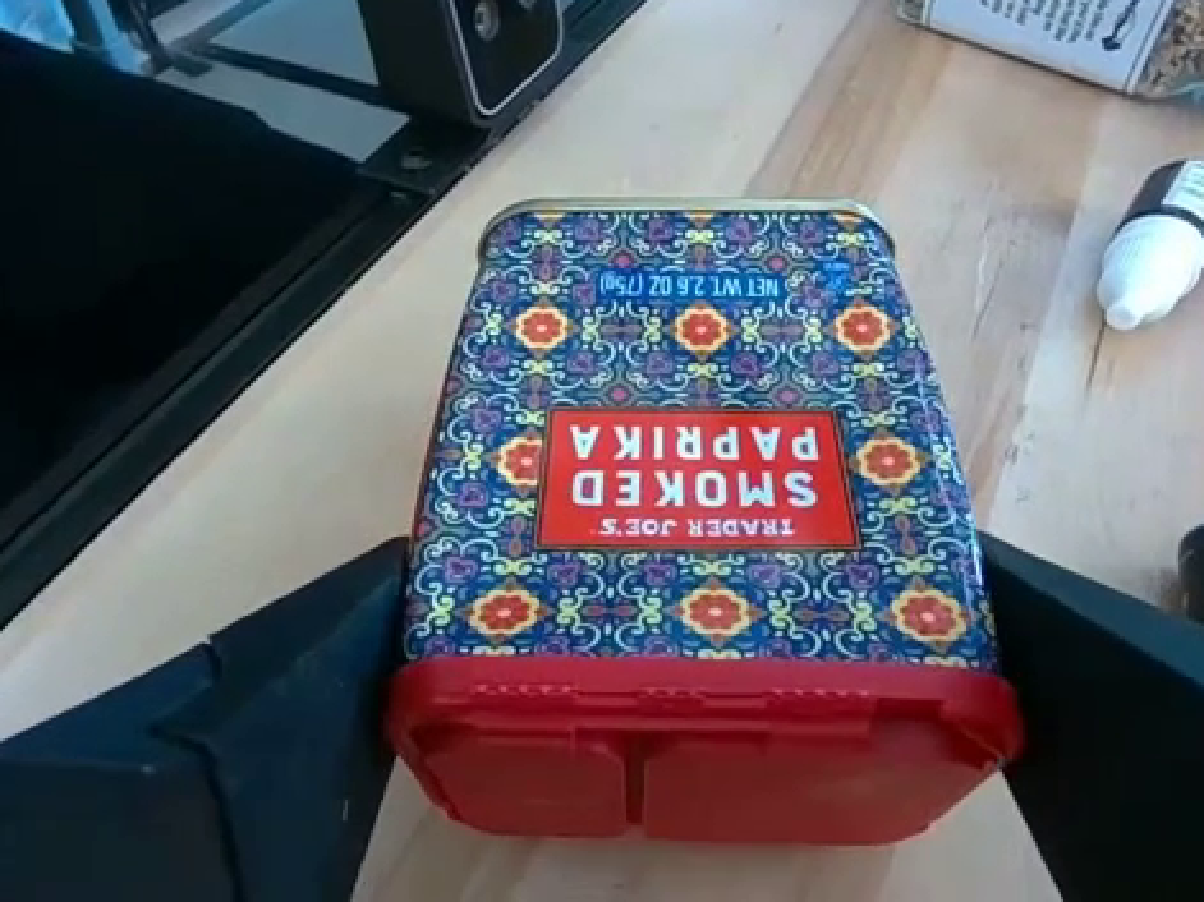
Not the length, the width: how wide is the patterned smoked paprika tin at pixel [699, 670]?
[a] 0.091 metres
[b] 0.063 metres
b
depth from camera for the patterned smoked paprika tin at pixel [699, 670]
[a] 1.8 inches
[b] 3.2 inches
b
